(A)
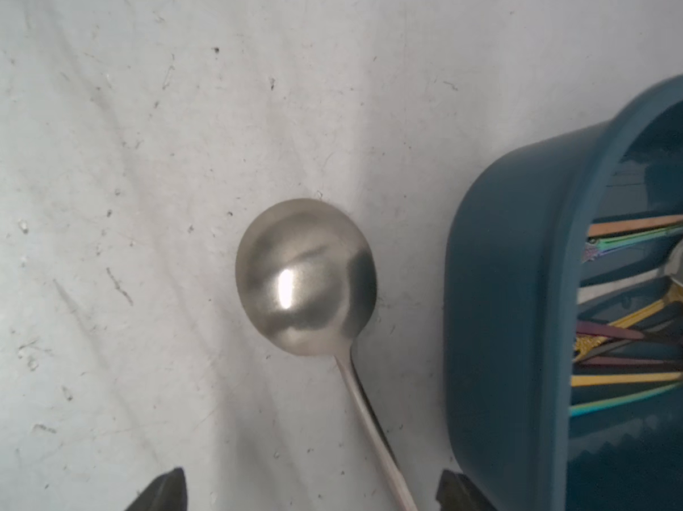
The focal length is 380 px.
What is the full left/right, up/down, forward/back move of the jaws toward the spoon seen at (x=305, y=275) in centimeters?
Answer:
0.3 left, 2.5 up, 6.5 forward
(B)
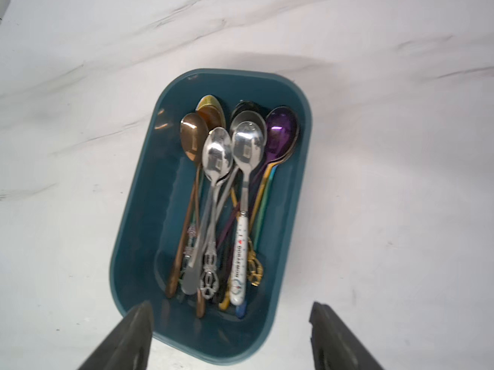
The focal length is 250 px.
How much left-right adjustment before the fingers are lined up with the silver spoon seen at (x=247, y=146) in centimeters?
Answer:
1.6 right
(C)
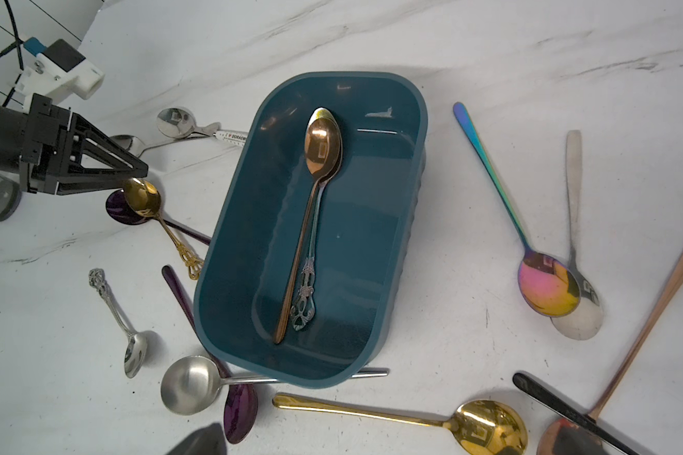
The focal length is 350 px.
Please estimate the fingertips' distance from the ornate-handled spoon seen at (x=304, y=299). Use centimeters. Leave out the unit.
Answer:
24.2
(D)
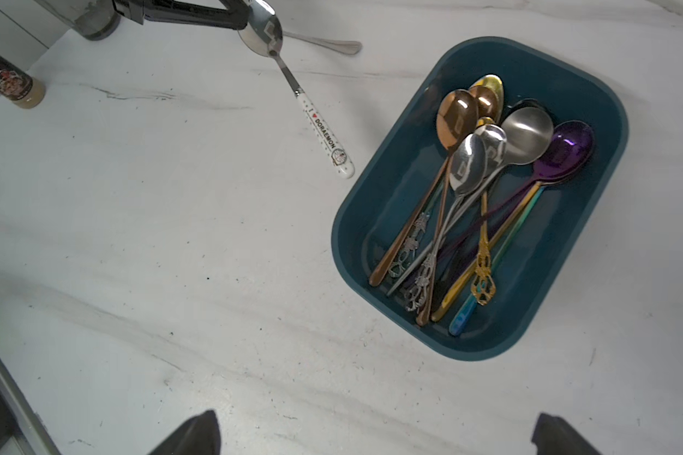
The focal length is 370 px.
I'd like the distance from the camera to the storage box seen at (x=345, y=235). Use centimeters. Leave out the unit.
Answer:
30.9
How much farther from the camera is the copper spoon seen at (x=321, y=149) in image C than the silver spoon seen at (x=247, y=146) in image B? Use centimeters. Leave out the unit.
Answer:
6.8
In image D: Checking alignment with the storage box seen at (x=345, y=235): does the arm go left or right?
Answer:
left
